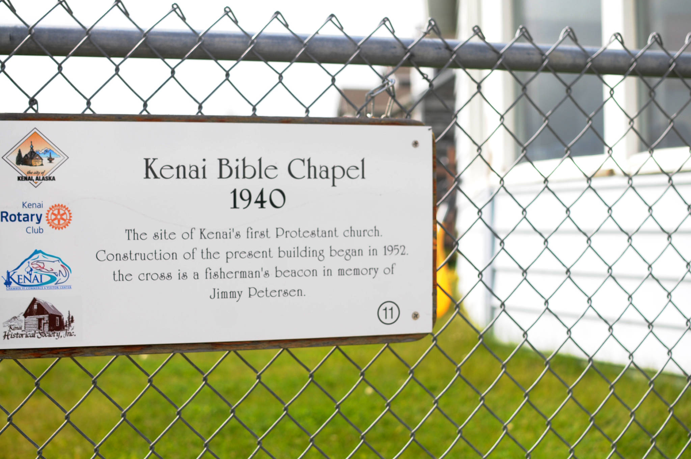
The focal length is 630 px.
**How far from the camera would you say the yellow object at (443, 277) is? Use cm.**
363.3 cm

